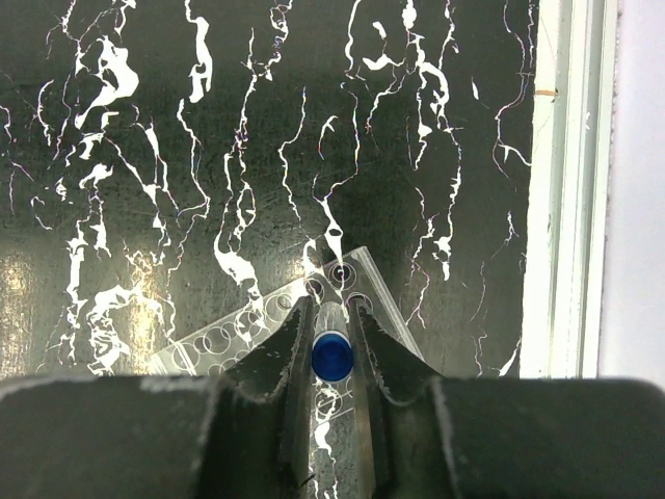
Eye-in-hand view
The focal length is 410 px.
Question: Say the depth of the spot at 155,78.
Answer: Its depth is about 25.0 cm.

Question: Which is farther away in this picture, the spot at 299,129 or the blue-capped test tube @ 331,357?
Answer: Probably the spot at 299,129.

Question: Please report the distance between the lens and the spot at 418,189.
Answer: It's 24.9 cm away.

Question: At what distance from the camera does the spot at 439,154 appear?
Answer: Somewhere near 24.8 cm.

Question: what is distance of the spot at 269,214 to the camera
Answer: Around 25.0 cm.

Question: Find the distance between the spot at 196,226 and the camera.
Answer: I'd say 25.1 cm.

